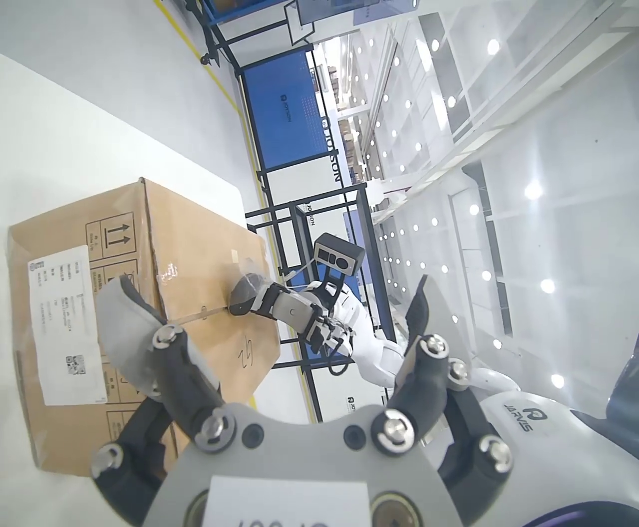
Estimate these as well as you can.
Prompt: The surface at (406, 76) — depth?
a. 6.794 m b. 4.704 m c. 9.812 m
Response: b

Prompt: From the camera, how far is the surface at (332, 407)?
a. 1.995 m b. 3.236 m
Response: b

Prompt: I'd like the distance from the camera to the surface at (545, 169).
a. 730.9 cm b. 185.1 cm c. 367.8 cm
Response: c

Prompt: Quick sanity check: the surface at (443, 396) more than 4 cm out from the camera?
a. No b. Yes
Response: b

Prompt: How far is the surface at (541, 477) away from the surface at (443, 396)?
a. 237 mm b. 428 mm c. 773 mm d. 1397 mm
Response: b

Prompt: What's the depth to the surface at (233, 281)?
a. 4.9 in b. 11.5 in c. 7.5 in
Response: b

